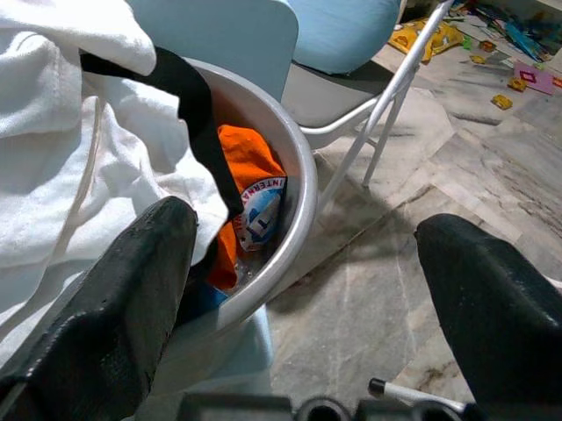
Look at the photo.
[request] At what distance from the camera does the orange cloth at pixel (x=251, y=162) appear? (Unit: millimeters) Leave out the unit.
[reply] 345
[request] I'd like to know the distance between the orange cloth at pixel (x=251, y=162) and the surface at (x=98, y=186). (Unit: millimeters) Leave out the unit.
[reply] 174
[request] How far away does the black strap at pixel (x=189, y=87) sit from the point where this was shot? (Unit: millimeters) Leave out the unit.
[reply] 284
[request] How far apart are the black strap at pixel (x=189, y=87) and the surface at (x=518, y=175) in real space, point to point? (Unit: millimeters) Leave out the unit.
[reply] 1308
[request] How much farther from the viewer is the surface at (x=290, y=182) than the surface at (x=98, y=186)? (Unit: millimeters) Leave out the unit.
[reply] 153
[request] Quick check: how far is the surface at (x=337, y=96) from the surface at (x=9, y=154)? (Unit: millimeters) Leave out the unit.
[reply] 630
